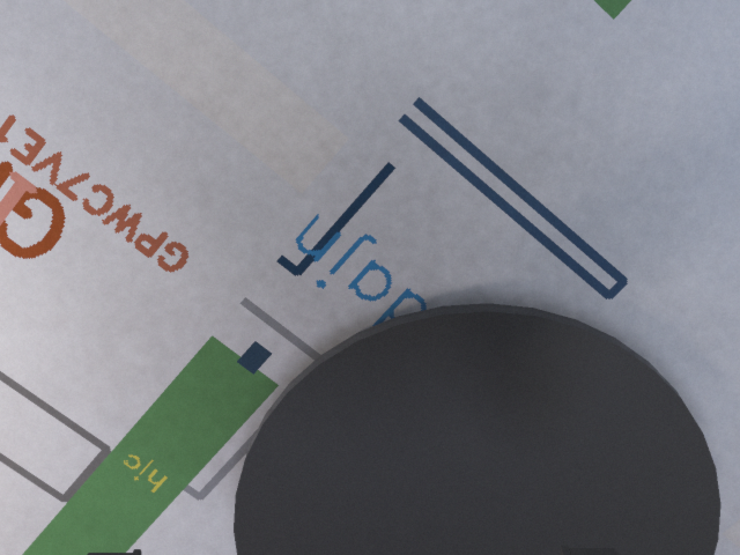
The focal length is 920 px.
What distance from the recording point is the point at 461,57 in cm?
15.8

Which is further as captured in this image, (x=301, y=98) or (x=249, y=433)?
(x=249, y=433)

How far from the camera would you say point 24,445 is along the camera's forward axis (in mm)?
186

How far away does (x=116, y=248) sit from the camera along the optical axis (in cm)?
17.1

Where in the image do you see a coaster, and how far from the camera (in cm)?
(478, 445), 18.0 cm

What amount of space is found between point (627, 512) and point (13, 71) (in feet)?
0.471

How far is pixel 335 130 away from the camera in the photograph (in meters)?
0.163

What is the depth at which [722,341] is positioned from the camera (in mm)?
176

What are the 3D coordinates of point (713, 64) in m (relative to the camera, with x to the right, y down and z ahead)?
(0.059, -0.037, 0.158)

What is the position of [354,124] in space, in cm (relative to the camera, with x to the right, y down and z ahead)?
(-0.3, -2.7, 16.2)

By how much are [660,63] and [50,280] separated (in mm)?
118

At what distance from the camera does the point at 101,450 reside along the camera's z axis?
0.612 ft

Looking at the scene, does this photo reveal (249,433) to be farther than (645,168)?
Yes

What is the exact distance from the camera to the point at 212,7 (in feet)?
0.511

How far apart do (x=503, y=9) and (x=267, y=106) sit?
0.144 ft

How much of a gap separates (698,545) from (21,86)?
0.519 ft

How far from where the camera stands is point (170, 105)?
0.162 m
